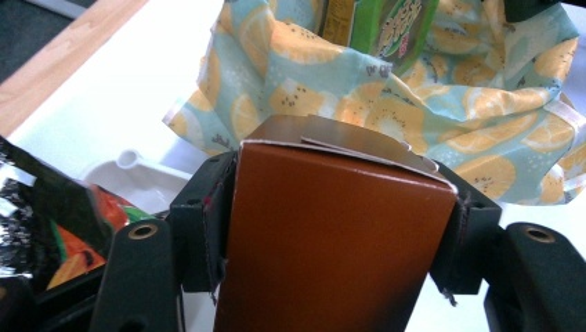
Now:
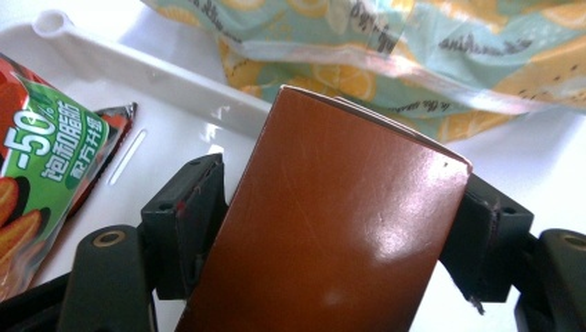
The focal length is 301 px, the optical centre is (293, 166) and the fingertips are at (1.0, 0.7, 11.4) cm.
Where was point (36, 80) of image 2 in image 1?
[128, 205]
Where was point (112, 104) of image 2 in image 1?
[163, 205]
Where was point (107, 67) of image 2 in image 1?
[161, 181]
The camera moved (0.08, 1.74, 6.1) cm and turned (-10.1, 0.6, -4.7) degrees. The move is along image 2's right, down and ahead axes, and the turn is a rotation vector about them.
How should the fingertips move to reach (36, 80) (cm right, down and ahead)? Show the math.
Match in image 1: (128, 205)
Lens distortion: small
Corrected for the turn = (128, 205) rotated by (10.1, -0.6, 4.7) degrees = (124, 138)
Disparity in x = 124 − 36 = 88 px
Pixels from centre = 124 − 293 = -169 px
Depth = (focal length × move right − pixels from centre × move ahead) / disparity = (301 × 0.08 − (-169) × 6.1) / 88 = (24.08 − (-1030.9)) / 88 = 1054.98 / 88 = 12.0 cm
Right of the camera = (x − centre x) × depth / focal length = (36 − 293) × 12.0 / 301 = -10.2 cm
Down from the camera = (y − centre y) × depth / focal length = (80 − 166) × 12.0 / 301 = -3.4 cm
Offset = (right, down, depth) − fingertips = (-10.2, -3.4, 12.0) − (1.0, 0.7, 11.4) = (-11.2, -4.1, 0.6) cm
Between the fingers? no
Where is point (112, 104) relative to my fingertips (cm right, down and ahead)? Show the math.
Match in image 1: (163, 205)
Lens distortion: small
Corrected for the turn = (163, 205) rotated by (10.1, -0.6, 4.7) degrees = (159, 141)
Disparity in x = 159 − 112 = 47 px
Pixels from centre = 159 − 293 = -134 px
Depth = (focal length × move right − pixels from centre × move ahead) / disparity = (301 × 0.08 − (-134) × 6.1) / 47 = (24.08 − (-817.4)) / 47 = 841.48 / 47 = 17.9 cm
Right of the camera = (x − centre x) × depth / focal length = (112 − 293) × 17.9 / 301 = -10.8 cm
Down from the camera = (y − centre y) × depth / focal length = (104 − 166) × 17.9 / 301 = -3.7 cm
Offset = (right, down, depth) − fingertips = (-10.8, -3.7, 17.9) − (1.0, 0.7, 11.4) = (-11.8, -4.4, 6.5) cm
Between the fingers? no
